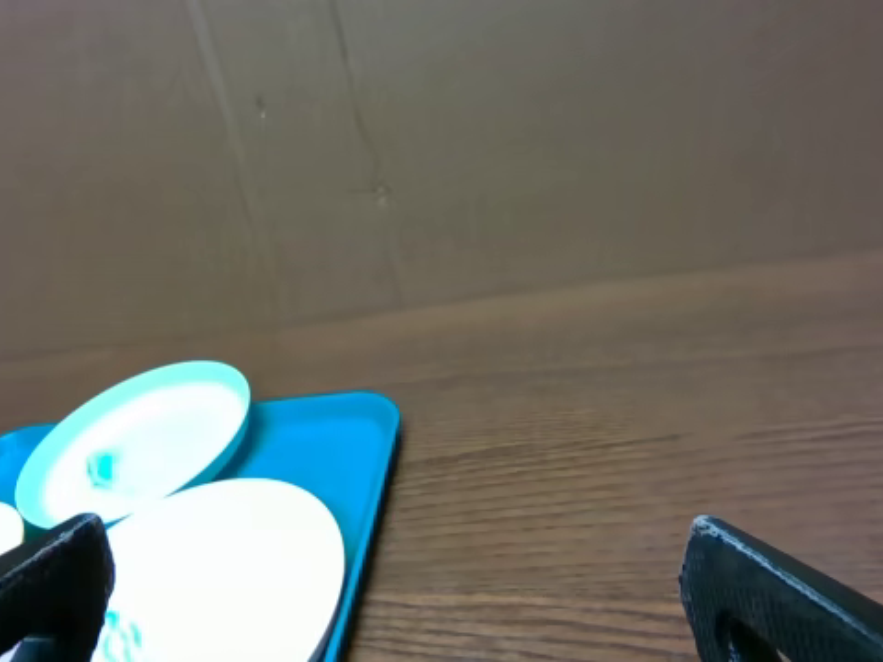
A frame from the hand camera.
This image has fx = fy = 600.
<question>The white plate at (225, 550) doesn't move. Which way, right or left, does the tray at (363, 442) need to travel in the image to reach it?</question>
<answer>Left</answer>
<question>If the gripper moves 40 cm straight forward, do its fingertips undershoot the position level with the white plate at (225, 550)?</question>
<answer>No</answer>
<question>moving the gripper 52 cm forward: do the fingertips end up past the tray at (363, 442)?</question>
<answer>Yes</answer>
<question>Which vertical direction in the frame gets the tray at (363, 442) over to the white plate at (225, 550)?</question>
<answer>Down</answer>
